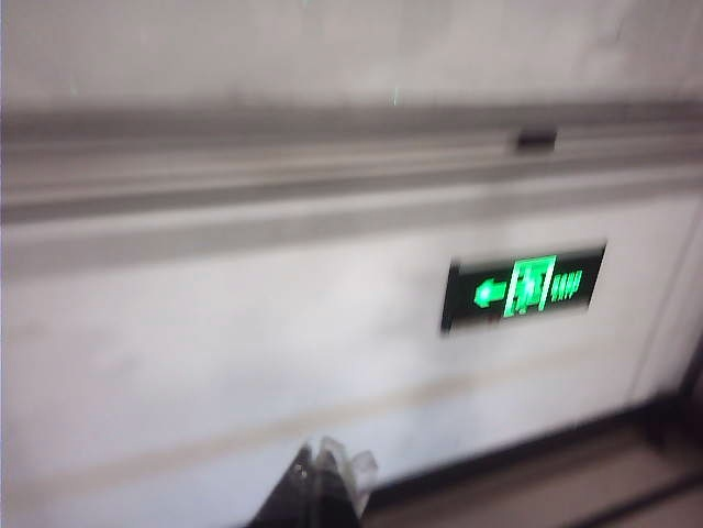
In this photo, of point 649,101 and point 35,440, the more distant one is point 35,440.
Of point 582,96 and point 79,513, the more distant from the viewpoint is point 79,513.
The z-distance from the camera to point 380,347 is 38.3 in.
